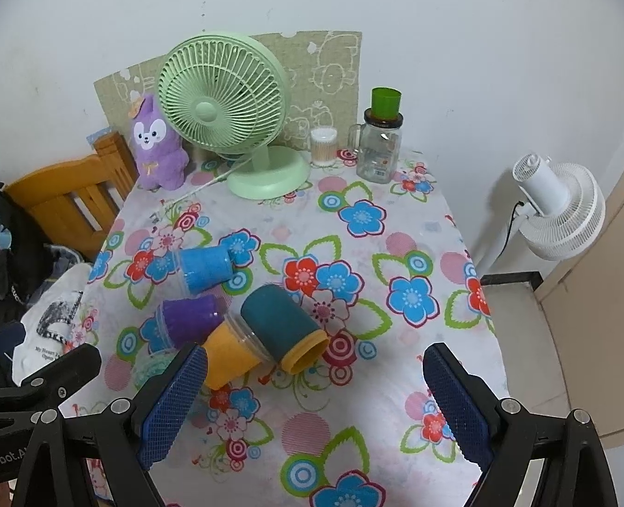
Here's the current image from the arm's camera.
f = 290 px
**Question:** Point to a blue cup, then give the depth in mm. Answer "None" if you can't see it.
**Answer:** x=203, y=268, 384 mm

